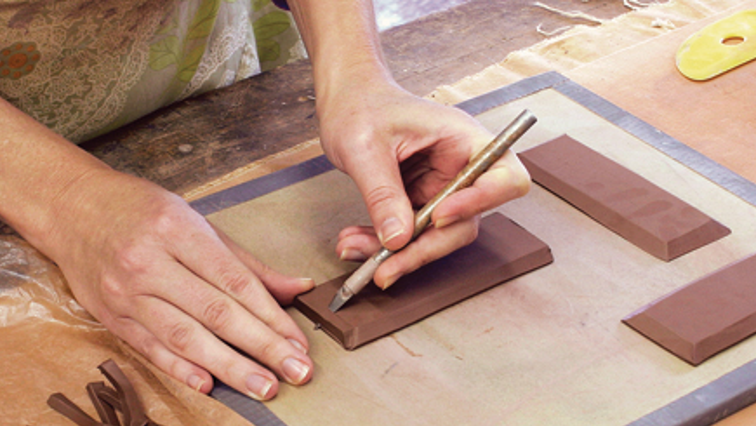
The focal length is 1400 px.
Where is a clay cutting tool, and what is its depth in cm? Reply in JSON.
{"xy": [437, 200], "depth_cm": 67.2}
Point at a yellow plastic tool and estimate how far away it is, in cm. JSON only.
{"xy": [736, 42], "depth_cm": 90.3}
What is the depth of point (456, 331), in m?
0.668
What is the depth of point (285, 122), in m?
0.865
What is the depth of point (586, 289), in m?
0.689
